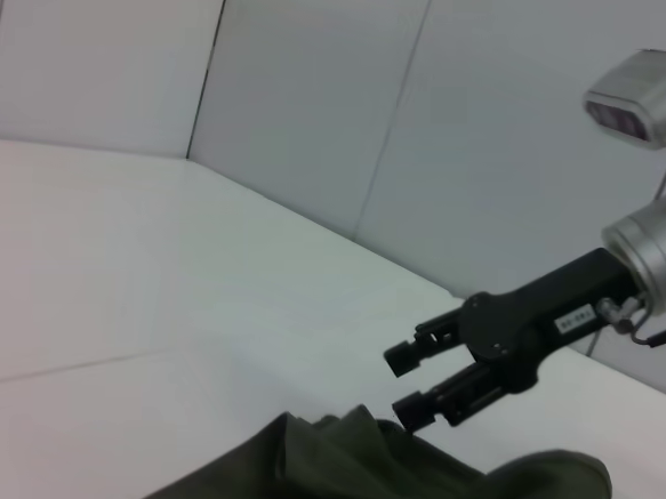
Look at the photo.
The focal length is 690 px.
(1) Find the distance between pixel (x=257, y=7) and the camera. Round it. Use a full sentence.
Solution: The z-distance from the camera to pixel (x=257, y=7) is 118 centimetres.
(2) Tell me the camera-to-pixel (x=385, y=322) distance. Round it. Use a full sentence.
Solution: Pixel (x=385, y=322) has a depth from the camera of 78 centimetres.
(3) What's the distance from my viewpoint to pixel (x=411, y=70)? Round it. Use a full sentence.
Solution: Relative to the camera, pixel (x=411, y=70) sits at a depth of 103 centimetres.
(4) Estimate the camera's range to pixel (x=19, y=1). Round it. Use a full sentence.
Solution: From where the picture was taken, pixel (x=19, y=1) is about 94 centimetres away.
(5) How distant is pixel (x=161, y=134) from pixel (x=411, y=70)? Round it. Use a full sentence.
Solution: The 3D distance between pixel (x=411, y=70) and pixel (x=161, y=134) comes to 46 centimetres.
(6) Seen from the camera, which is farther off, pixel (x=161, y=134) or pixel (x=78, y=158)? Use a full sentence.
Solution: Measured from the camera, the farther of pixel (x=161, y=134) and pixel (x=78, y=158) is pixel (x=161, y=134).
